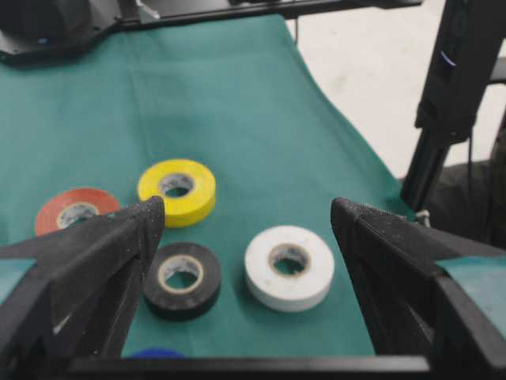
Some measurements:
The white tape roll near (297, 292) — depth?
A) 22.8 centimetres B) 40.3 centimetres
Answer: B) 40.3 centimetres
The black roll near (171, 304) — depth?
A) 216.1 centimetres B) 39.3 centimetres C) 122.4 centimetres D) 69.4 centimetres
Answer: B) 39.3 centimetres
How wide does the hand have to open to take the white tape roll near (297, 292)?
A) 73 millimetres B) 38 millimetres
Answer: A) 73 millimetres
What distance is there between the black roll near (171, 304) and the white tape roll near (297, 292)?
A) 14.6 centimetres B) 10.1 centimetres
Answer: B) 10.1 centimetres
